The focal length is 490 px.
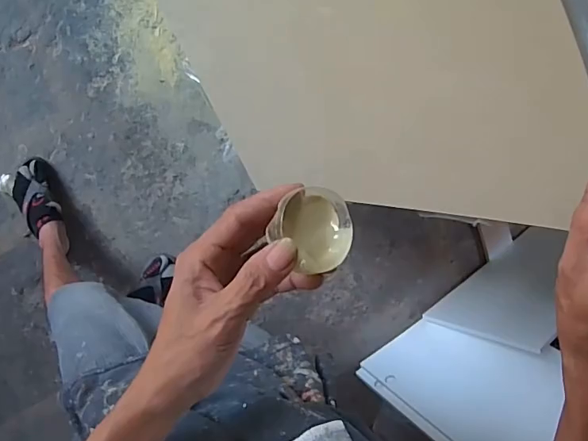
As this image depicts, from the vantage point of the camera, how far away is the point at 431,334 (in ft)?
5.040

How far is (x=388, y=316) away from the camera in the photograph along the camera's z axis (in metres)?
1.601

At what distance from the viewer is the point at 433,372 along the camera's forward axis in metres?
1.410

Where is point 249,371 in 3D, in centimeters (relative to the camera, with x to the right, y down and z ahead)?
(-4.9, 16.5, 51.7)

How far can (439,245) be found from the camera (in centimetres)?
160.9

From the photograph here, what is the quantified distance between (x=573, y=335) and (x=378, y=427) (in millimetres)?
1452

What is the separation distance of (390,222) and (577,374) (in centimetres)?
127.3

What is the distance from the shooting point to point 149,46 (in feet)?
3.983

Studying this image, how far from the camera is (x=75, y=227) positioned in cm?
116.9

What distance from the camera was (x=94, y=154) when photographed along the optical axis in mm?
1182

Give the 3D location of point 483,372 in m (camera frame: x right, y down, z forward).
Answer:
(0.570, 0.454, 1.335)

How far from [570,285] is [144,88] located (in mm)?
1176

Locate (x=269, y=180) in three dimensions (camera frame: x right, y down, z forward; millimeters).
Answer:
(-71, -115, 1392)

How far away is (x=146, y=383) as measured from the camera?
29.2cm

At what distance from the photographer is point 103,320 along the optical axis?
667 mm
